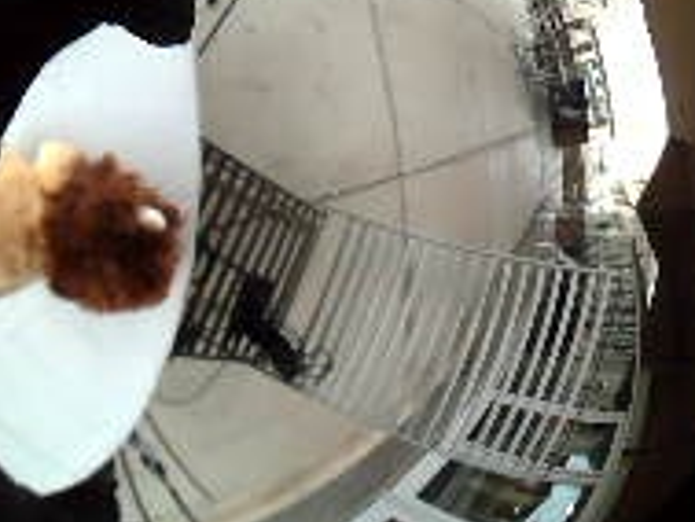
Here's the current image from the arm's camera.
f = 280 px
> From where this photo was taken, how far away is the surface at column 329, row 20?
40.1 inches
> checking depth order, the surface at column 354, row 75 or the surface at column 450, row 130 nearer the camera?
The surface at column 354, row 75
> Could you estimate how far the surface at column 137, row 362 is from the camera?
6.7 inches
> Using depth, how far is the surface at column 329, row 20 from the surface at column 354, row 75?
12.3 inches
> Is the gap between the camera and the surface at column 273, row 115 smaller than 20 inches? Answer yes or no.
No
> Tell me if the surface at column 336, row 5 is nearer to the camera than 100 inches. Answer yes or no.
Yes
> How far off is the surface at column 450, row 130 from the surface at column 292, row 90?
55.3 inches
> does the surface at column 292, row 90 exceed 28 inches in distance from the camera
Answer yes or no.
Yes
